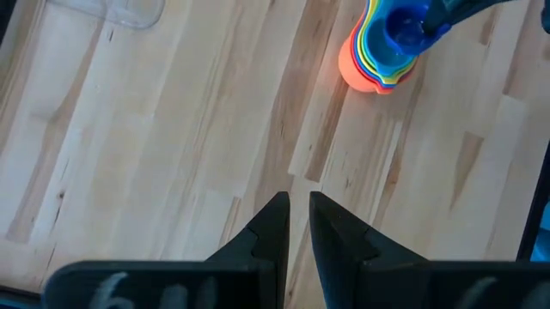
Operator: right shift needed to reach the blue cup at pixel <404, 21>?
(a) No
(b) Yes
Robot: b
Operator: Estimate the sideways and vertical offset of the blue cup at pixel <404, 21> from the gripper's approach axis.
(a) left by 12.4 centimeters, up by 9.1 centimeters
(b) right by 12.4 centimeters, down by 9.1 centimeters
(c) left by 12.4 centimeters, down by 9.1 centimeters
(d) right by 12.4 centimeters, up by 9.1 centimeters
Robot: d
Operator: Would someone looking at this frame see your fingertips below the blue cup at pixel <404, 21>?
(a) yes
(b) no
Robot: a
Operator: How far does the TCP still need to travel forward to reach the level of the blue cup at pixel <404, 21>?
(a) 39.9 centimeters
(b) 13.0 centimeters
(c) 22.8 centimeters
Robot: c
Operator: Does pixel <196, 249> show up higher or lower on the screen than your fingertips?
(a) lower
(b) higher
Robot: a
